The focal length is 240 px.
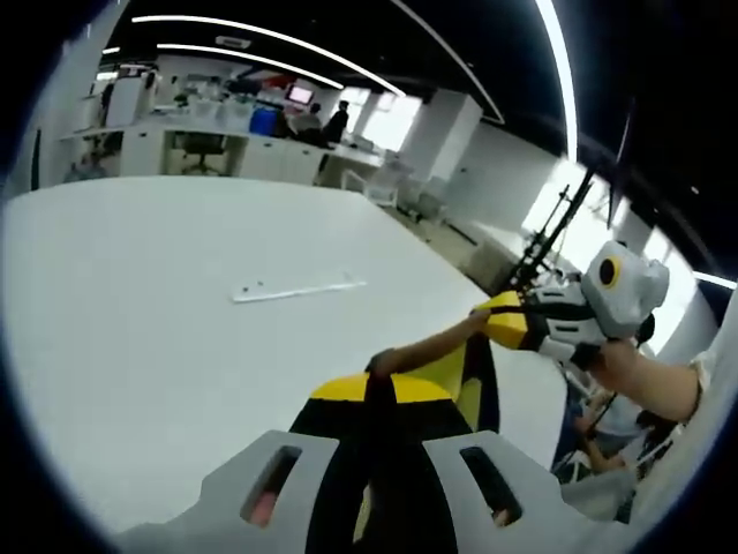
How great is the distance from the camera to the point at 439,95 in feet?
11.685

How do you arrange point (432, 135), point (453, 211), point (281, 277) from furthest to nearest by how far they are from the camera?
point (453, 211), point (432, 135), point (281, 277)

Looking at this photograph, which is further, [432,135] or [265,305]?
[432,135]

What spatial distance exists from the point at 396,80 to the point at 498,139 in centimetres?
256.5

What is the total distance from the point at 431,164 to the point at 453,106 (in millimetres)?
1195

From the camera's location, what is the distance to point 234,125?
1588 mm

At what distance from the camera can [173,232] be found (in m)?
0.379

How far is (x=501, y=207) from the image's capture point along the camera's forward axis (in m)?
4.172

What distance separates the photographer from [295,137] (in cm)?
209.7

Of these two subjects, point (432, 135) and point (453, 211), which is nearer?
point (432, 135)

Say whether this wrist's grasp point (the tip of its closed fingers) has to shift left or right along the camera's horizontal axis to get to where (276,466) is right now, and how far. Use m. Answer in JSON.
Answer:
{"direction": "left", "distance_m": 0.024}

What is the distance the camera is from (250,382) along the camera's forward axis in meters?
0.249

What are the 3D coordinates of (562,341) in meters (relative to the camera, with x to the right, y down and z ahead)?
(0.153, 0.058, 0.156)

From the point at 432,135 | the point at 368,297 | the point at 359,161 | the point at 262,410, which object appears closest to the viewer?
the point at 262,410

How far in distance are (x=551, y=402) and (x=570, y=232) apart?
4.289 m

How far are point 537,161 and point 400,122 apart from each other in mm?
3141

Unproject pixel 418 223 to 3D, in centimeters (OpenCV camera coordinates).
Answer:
(64.5, -78.2, 393.7)

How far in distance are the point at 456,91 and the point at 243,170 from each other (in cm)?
379.3

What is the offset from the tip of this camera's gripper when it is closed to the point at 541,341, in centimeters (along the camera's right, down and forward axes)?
(13.7, 0.7, 3.9)

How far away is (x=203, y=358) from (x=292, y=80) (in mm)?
7011

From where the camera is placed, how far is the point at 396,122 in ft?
16.312

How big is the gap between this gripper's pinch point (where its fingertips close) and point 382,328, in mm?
325

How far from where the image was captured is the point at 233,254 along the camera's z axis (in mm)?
424

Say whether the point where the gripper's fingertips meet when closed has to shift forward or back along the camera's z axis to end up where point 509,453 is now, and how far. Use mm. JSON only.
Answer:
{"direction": "back", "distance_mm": 77}

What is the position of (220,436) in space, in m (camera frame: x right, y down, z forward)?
(-0.168, 0.176, 0.174)

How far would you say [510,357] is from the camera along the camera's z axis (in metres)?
0.534

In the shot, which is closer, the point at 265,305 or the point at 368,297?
the point at 265,305
